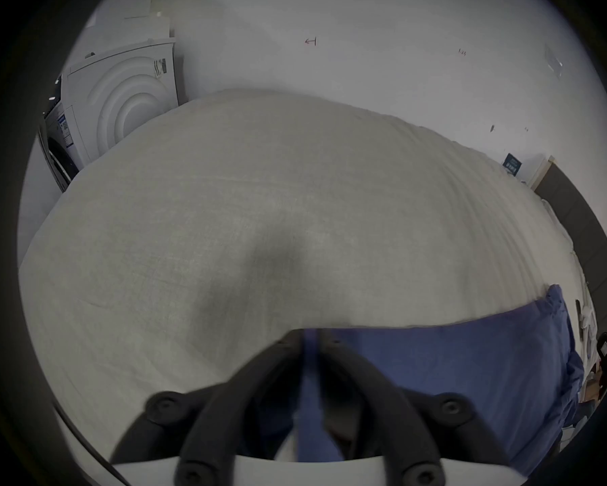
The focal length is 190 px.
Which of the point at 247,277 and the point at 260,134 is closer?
the point at 247,277

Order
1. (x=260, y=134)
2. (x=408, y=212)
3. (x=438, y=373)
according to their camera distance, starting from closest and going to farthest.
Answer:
1. (x=438, y=373)
2. (x=408, y=212)
3. (x=260, y=134)

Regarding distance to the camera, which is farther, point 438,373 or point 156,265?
point 156,265

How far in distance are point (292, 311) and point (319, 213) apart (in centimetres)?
10.4

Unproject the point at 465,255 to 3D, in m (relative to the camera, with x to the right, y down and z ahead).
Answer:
(0.203, 0.015, 0.184)

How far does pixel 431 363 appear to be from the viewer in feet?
0.362

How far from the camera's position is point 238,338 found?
4.67 inches

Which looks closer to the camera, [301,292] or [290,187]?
[301,292]

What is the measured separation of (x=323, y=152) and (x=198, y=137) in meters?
0.236

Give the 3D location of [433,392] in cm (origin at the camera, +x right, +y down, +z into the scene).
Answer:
(10.1, 11.7, 9.6)

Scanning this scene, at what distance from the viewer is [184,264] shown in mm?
146

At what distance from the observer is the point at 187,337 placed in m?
0.113

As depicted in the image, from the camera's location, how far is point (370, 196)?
0.737ft

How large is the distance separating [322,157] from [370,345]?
25.4cm

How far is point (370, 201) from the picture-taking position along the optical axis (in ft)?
0.716

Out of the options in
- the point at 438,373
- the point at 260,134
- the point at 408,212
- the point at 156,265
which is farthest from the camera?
the point at 260,134

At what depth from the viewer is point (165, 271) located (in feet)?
0.458

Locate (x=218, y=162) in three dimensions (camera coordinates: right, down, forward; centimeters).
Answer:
(-12.1, -11.3, 24.0)

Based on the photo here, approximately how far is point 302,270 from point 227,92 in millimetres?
848

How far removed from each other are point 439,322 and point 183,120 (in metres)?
0.622

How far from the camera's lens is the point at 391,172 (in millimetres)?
271

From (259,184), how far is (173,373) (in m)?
0.206

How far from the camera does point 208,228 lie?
171 millimetres
